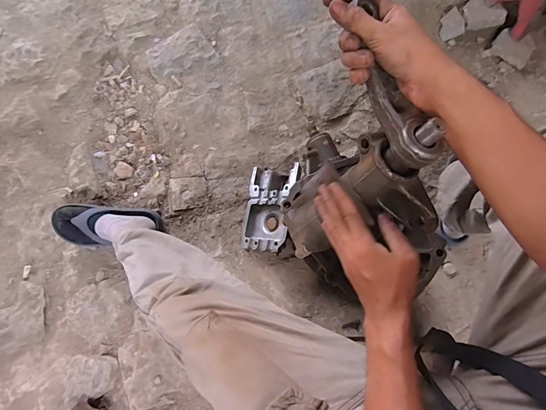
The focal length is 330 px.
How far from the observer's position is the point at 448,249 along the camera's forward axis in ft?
2.693

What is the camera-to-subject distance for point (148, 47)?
1.031 meters

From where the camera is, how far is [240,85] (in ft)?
3.277

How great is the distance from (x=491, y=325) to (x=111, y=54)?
3.816 ft

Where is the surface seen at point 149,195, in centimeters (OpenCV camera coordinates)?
(-33.1, -2.6, 89.1)

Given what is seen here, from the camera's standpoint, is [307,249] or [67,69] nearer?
[307,249]

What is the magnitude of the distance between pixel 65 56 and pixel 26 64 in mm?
125

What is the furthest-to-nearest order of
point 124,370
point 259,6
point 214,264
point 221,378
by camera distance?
point 259,6 > point 124,370 > point 214,264 > point 221,378

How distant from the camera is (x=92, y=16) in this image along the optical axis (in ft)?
3.504

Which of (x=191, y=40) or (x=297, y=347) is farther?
(x=191, y=40)

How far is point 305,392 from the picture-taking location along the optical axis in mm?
368

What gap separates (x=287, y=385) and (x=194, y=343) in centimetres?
12.7

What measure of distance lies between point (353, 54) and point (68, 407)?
35.57 inches

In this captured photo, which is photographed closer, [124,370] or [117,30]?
[124,370]

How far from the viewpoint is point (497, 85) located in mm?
979

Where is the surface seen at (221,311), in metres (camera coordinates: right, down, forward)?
(-0.070, 0.144, 0.454)

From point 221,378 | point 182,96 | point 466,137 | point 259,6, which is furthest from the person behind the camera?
point 259,6

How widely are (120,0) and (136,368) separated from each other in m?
1.105

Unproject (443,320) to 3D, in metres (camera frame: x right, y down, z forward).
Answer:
(0.387, 0.263, 0.763)

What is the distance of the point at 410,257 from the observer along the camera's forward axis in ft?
1.167

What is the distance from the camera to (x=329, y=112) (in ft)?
3.154

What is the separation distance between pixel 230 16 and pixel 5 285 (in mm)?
1002

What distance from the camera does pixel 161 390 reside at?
735 mm
